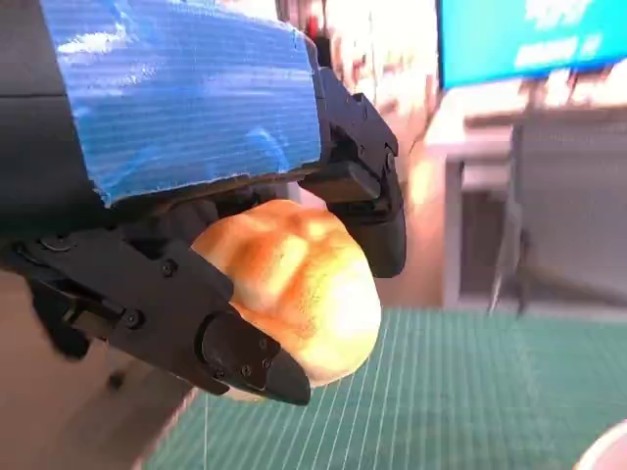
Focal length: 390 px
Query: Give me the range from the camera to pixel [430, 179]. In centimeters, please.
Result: approx. 327.0 cm
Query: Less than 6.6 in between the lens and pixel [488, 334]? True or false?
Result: false
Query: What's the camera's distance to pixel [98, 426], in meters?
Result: approx. 1.217 m
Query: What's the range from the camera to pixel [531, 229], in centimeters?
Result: approx. 90.8 cm
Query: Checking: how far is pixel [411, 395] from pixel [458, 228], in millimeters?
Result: approx. 1168 mm
